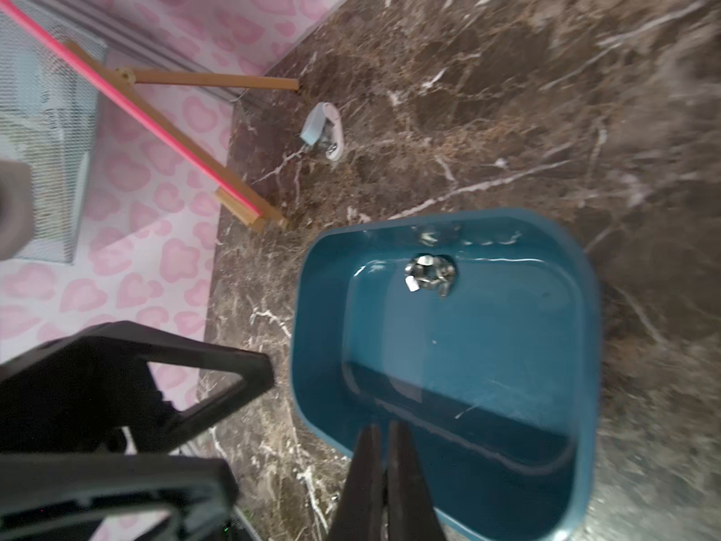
**Give the depth of point (x=159, y=122) relative to the camera.
1. 59 cm
2. 32 cm**
2

**what's the real distance point (x=404, y=271) to point (x=514, y=518)
1. 9 cm
2. 36 cm
3. 70 cm
4. 18 cm**
4

**depth from camera for point (x=495, y=204)
1. 23 cm
2. 33 cm
3. 16 cm
4. 47 cm**
1

**please estimate depth for point (x=426, y=402)
1. 55 cm
2. 25 cm
3. 12 cm**
2

**How much depth separates point (x=502, y=461) from point (x=404, y=271)?
1. 16 cm
2. 30 cm
3. 8 cm**
3

**What's the camera depth reading for point (x=514, y=518)?
1. 7 cm
2. 16 cm**
2

**Not the pixel distance, the real one: how far is point (x=495, y=204) from point (x=502, y=461)?
1. 17 cm
2. 2 cm
3. 5 cm
4. 9 cm**
1

